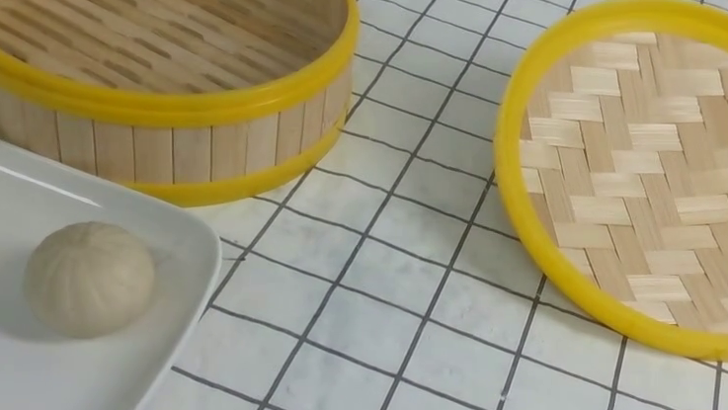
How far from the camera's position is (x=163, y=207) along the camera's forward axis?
43.8 cm

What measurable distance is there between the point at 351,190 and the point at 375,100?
93mm

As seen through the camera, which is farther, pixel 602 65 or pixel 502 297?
pixel 602 65

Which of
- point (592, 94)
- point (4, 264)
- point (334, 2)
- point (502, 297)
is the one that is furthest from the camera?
point (334, 2)

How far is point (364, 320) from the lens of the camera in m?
0.432

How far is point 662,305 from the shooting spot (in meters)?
0.456

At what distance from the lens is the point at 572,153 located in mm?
501

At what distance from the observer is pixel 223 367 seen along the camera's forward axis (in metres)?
0.401

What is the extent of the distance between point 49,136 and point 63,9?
0.427ft

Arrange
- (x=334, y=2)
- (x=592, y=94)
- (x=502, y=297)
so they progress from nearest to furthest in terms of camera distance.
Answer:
(x=502, y=297) < (x=592, y=94) < (x=334, y=2)

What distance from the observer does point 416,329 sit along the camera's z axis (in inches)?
17.04

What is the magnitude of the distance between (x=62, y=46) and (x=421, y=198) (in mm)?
218

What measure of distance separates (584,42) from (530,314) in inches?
7.03

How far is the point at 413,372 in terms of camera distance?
0.412 meters

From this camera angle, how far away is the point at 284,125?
47.3 centimetres

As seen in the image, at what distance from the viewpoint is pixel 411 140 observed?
0.549 meters

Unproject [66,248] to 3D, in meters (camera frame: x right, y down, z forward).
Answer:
(-0.124, 0.019, 0.383)

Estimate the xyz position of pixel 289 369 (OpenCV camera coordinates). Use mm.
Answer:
(-34, 74, 405)

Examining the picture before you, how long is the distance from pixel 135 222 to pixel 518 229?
0.630 ft

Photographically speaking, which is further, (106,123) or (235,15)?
(235,15)

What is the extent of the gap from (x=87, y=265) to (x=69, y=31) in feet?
0.676

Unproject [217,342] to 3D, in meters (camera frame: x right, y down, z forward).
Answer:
(-0.067, 0.063, 0.412)
